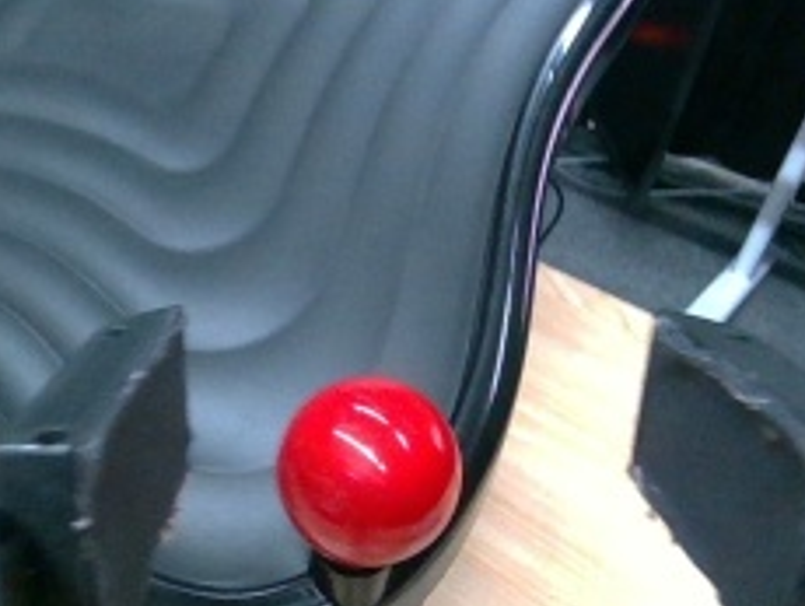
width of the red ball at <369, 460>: 2.9 centimetres
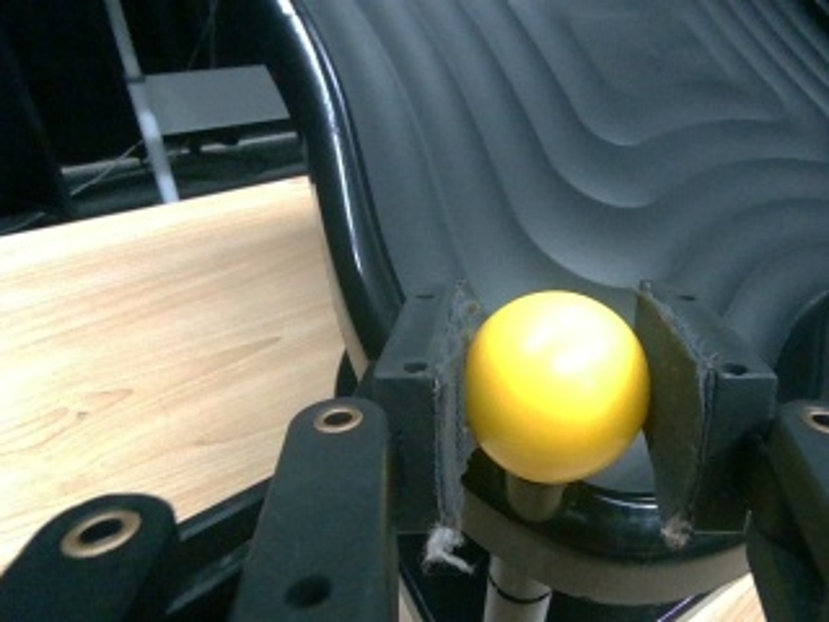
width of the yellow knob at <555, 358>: 3.0 centimetres
